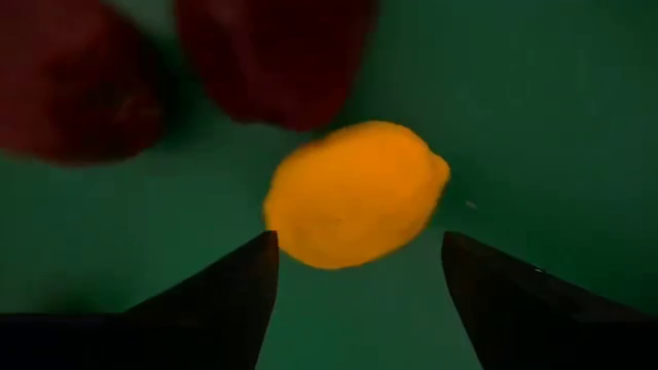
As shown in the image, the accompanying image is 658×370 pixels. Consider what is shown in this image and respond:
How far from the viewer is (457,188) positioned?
0.15 m

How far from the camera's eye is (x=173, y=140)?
0.16 m

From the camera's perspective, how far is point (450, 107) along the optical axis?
0.464 ft

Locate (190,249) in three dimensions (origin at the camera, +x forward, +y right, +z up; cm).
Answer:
(16.6, -7.1, -3.1)

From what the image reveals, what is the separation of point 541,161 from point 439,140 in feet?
0.14

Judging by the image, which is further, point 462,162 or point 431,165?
point 462,162

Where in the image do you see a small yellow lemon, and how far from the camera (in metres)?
(355, 195), 0.115 metres

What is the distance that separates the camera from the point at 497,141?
0.466 ft

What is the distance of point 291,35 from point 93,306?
0.587 feet

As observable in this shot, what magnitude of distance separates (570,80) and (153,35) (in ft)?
0.59

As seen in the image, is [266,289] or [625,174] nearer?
[266,289]

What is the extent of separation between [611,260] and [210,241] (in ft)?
0.61

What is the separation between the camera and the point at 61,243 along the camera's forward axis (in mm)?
174

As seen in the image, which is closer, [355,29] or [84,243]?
[355,29]

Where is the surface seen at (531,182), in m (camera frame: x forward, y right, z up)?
(0.144, 0.086, 0.002)

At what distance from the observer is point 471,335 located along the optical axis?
8.8cm

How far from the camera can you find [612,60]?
0.13 meters

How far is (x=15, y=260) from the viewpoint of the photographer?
17.8 centimetres
